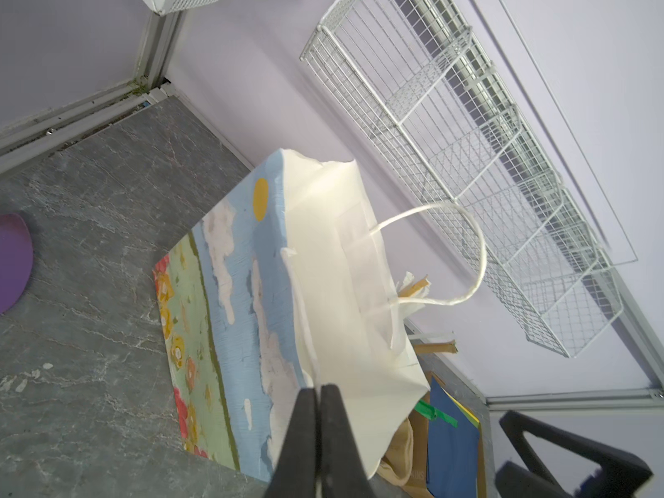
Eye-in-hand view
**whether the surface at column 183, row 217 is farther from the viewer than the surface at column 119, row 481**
yes

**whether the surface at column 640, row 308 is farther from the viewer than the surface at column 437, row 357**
no

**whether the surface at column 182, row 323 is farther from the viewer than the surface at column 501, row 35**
no

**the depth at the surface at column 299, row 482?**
5.8cm

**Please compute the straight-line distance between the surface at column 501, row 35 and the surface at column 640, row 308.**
53.0cm

